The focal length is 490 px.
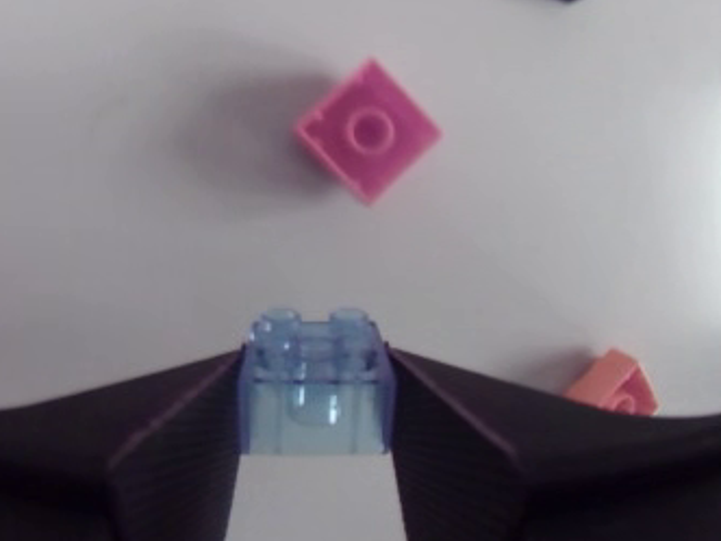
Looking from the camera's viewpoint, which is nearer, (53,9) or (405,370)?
(405,370)

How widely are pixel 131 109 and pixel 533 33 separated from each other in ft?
0.485

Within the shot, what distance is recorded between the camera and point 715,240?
19.8 centimetres

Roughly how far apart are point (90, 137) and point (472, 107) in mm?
132

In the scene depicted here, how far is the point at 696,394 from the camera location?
214 mm

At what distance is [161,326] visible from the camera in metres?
0.156

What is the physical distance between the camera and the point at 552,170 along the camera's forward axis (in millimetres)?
173

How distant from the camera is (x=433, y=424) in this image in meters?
0.076

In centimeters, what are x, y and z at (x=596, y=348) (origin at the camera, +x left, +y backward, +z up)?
(-10.0, -19.1, -3.4)

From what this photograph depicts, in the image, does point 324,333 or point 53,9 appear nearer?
point 324,333

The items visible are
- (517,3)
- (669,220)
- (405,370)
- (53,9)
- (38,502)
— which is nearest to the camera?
(38,502)

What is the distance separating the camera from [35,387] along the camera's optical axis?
5.94 inches

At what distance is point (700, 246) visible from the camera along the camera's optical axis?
0.644 ft

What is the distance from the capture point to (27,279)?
14.4cm

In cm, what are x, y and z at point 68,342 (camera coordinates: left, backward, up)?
(10.2, -15.1, -2.7)

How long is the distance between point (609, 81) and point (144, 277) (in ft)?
0.631

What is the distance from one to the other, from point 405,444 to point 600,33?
6.91 inches

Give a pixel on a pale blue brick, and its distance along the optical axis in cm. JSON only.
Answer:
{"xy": [318, 374], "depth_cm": 9.8}
